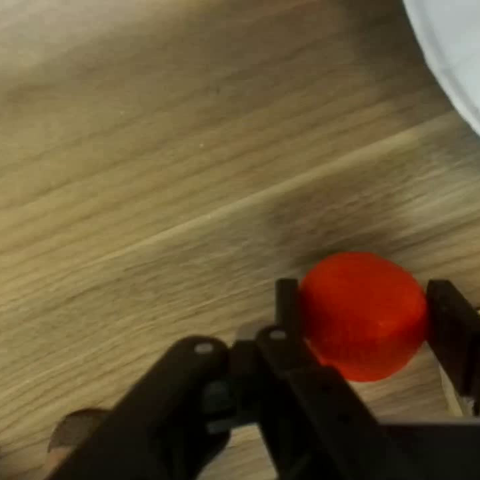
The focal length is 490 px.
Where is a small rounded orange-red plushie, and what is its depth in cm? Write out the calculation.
Location: (364, 307)
Edges: (363, 253), (363, 381)
Size in the image = 381 - 253 = 128 px
Physical size: about 4.1 cm
Depth = focal length * physical size / size in the image = 490 * 4.1 / 128 = 15.7 cm
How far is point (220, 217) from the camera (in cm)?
17.8
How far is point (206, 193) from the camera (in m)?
0.173
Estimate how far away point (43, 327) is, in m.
0.204
